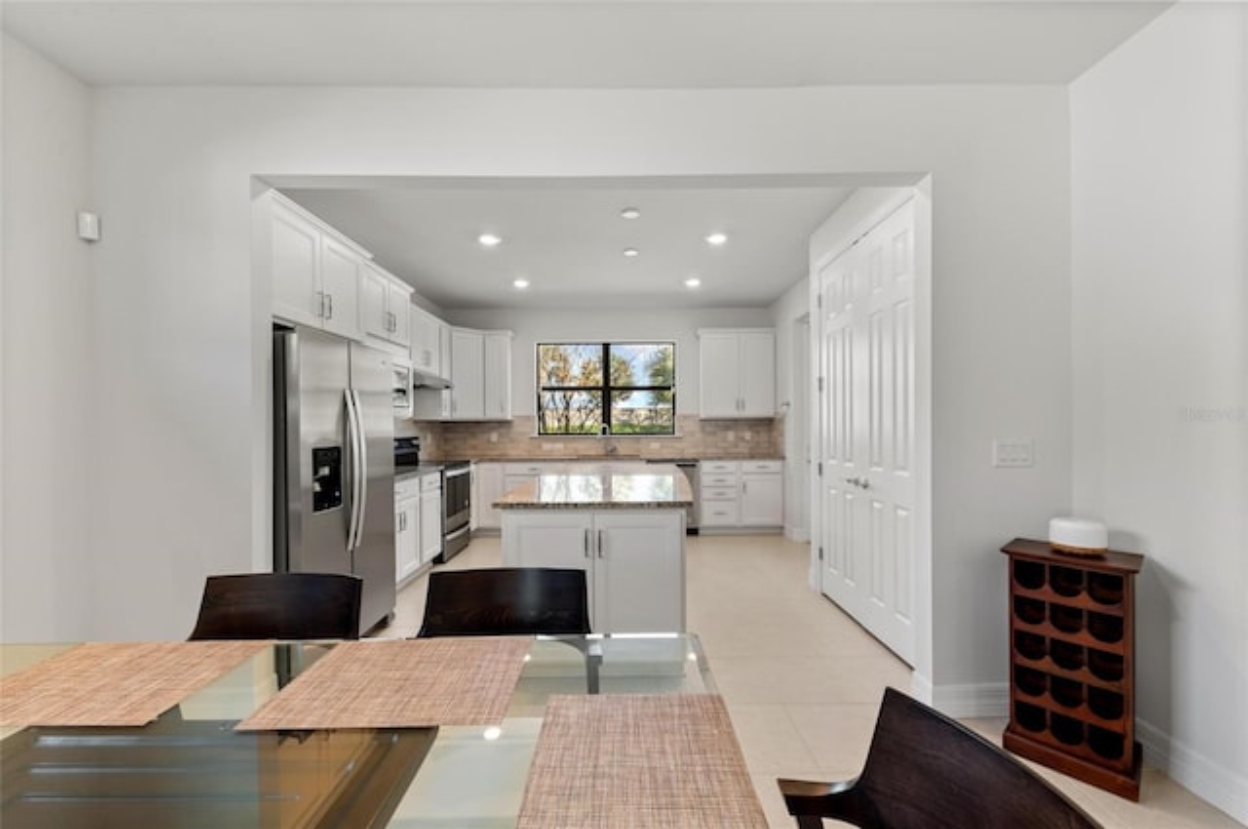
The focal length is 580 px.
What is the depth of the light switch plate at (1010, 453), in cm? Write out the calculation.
Edge pixels: (991, 453), (1034, 453)
True span ~ 18.0 cm
Span in the image = 1034 - 991 = 43 px
Distance from the camera = focal length * true span / span in the image = 580 * 18.0 / 43 = 242.8 cm
